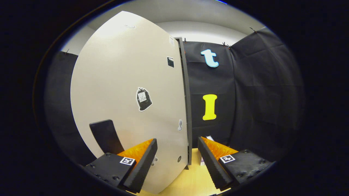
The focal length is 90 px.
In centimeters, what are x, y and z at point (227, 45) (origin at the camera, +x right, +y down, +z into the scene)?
(65.6, -84.7, 79.2)

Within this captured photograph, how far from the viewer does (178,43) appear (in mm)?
338

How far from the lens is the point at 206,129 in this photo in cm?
86.0

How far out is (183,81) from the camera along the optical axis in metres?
0.352

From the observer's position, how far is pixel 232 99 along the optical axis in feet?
2.748

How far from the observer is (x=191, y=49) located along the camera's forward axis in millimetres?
806

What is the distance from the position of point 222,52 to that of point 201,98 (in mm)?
724

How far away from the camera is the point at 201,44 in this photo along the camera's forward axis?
803 mm

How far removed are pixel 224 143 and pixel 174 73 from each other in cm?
110.5

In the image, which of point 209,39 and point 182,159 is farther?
point 209,39

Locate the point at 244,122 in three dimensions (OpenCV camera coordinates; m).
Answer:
(0.706, 0.250, 0.717)

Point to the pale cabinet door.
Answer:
(128, 89)

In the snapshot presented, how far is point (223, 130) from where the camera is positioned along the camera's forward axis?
2.835 feet

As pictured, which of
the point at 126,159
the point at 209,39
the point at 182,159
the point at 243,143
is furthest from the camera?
the point at 209,39

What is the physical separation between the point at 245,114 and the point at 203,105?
473 mm

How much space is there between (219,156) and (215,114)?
0.854 metres

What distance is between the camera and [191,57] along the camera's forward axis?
31.88 inches
